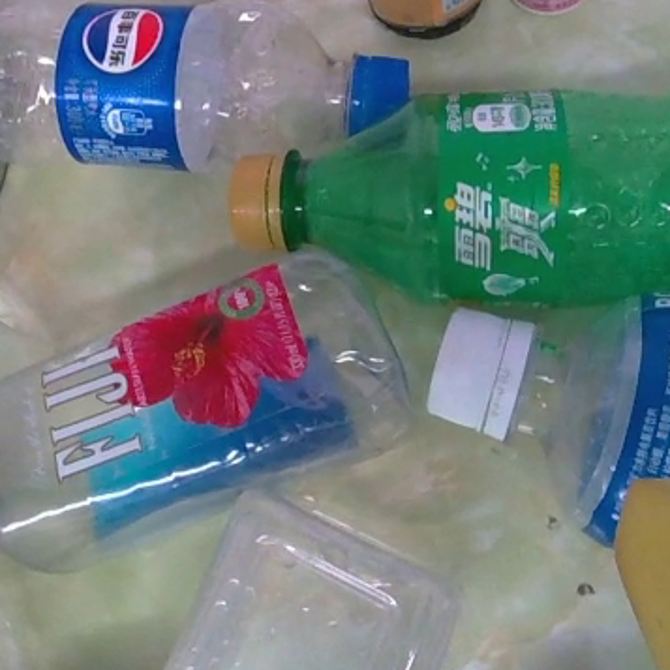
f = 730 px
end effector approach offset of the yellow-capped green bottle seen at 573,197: 95 mm.
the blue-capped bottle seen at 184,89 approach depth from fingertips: 158 mm.
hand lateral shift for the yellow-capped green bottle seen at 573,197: Right: 79 mm.
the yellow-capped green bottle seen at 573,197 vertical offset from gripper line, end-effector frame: Up: 8 mm.
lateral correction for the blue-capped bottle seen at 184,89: Left.
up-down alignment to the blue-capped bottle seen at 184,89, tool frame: Up: 20 mm.
